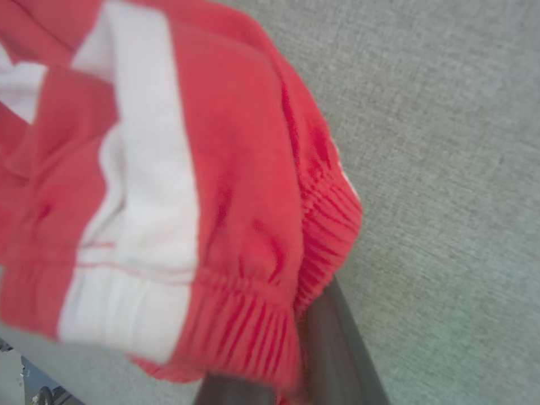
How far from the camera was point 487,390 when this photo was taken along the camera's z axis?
89mm

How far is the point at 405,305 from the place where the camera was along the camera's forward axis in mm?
93

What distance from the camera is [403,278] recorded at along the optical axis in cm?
9.2

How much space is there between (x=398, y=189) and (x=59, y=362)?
7.77 inches

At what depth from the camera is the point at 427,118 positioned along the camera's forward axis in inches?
3.36

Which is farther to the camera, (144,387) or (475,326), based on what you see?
(144,387)

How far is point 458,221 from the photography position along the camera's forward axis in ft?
0.281

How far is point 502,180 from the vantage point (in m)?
0.081

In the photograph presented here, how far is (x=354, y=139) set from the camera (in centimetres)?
9.1

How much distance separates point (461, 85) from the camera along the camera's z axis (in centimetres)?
8.2

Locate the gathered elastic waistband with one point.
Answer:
(259, 332)

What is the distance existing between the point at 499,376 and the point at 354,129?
0.096 m

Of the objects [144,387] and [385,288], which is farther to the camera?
[144,387]

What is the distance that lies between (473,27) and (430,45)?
0.013 meters

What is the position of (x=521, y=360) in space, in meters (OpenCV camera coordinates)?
(0.083, 0.052, 0.085)

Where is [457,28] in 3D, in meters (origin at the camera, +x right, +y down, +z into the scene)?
(0.058, -0.054, 0.081)
